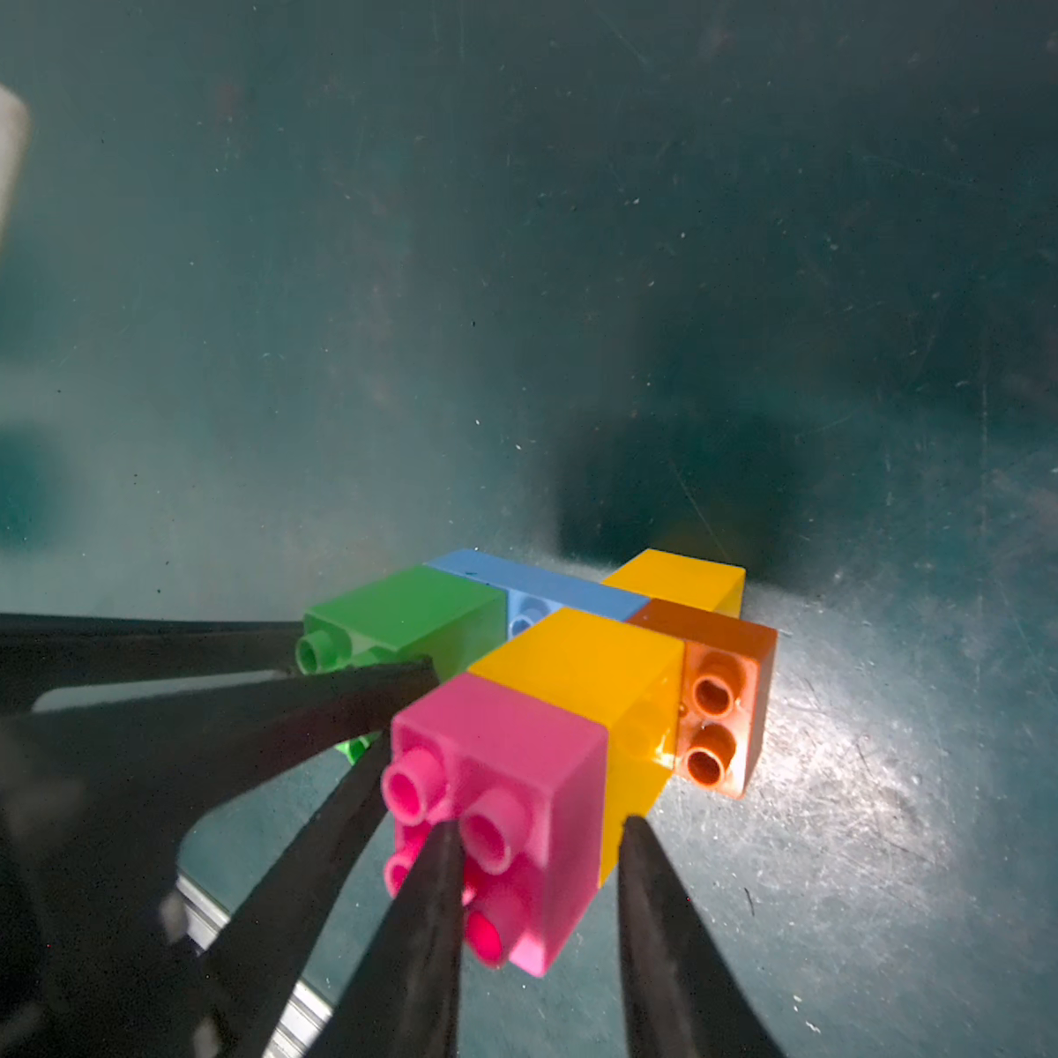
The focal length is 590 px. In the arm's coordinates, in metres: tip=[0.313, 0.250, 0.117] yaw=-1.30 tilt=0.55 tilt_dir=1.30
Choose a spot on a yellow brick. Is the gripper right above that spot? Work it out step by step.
Yellow brick: pixel (598, 666)
Where the gripper would land: (525, 860)
Error right in the image ~ 0.002 m
Error up in the image ~ 0.022 m
Image right, in the arm's axes = (cos(yaw), sin(yaw)) = (cos(-1.30), sin(-1.30)) = (0.267, -0.964)
Image up, in the arm's axes = (-sin(yaw), cos(yaw)) = (0.964, 0.267)
Move = error right * image right + error up * image up = 0.002 * (0.267, -0.964) + 0.022 * (0.964, 0.267) = (0.022, 0.004) m
Goal = tip + move = (0.313, 0.250) + (0.022, 0.004) = (0.335, 0.254) m
Length of the move = sqrt(0.022**2 + 0.004**2) = 0.022 m
Lined up (within 0.02 m)? 0.022 >= 0.02, so no
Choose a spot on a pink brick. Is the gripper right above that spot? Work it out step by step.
Pink brick: pixel (498, 758)
Where the gripper would land: (525, 860)
Error right in the image ~ -0.002 m
Error up in the image ~ 0.020 m
Image right, in the arm's axes = (cos(yaw), sin(yaw)) = (cos(-1.30), sin(-1.30)) = (0.267, -0.964)
Image up, in the arm's axes = (-sin(yaw), cos(yaw)) = (0.964, 0.267)
Move = error right * image right + error up * image up = -0.002 * (0.267, -0.964) + 0.020 * (0.964, 0.267) = (0.019, 0.007) m
Goal = tip + move = (0.313, 0.250) + (0.019, 0.007) = (0.332, 0.257) m
Length of the move = sqrt(0.019**2 + 0.007**2) = 0.02025 m
Lined up (within 0.02 m)? 0.02025 >= 0.02, so no
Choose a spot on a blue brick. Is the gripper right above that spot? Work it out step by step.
Blue brick: pixel (540, 589)
Where the gripper would land: (525, 860)
Error right in the image ~ -0.026 m, ignoring height (the point only appears right of the landing spot because of the viewpoint)
Error up in the image ~ 0.024 m
Image right, in the arm's axes = (cos(yaw), sin(yaw)) = (cos(-1.30), sin(-1.30)) = (0.267, -0.964)
Image up, in the arm's axes = (-sin(yaw), cos(yaw)) = (0.964, 0.267)
Move = error right * image right + error up * image up = -0.026 * (0.267, -0.964) + 0.024 * (0.964, 0.267) = (0.016, 0.031) m
Goal = tip + move = (0.313, 0.250) + (0.016, 0.031) = (0.329, 0.281) m
Length of the move = sqrt(0.016**2 + 0.031**2) = 0.035 m
Lined up (within 0.02 m)? 0.035 >= 0.02, so no
